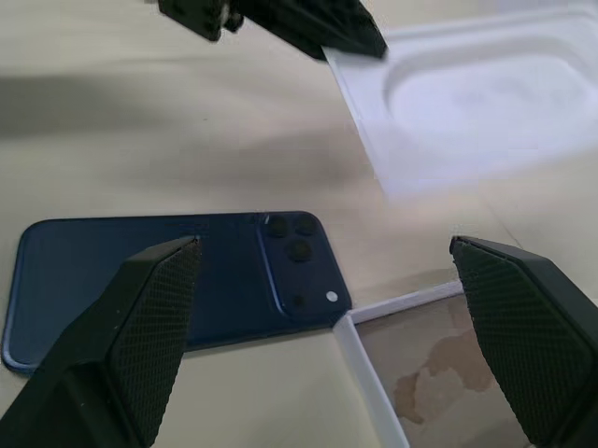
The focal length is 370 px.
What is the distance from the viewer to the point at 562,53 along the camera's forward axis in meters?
0.203

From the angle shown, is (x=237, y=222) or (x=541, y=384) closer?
(x=541, y=384)

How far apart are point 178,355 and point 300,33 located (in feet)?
0.522

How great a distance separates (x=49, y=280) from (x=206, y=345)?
82 mm

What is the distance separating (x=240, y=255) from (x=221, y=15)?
12.3 cm

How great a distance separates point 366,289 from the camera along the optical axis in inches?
8.85

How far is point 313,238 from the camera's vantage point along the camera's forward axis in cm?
22.8

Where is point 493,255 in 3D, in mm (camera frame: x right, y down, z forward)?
(45, 7, 82)

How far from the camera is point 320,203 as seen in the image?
262mm

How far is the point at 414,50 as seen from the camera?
189mm

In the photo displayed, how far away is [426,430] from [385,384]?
0.088 feet

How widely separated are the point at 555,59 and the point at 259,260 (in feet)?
0.660

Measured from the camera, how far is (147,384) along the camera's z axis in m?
0.066

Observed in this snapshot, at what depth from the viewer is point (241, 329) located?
18.4 centimetres

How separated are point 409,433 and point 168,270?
0.151m

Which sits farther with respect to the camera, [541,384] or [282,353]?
[282,353]

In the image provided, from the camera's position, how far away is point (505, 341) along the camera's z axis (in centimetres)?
7.7

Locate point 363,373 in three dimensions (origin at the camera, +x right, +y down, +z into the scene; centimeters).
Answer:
(3.5, 7.5, 18.3)

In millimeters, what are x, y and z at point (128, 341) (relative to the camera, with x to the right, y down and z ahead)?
(-28, 20, 61)

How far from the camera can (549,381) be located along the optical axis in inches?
2.52

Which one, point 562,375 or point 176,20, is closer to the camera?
point 562,375
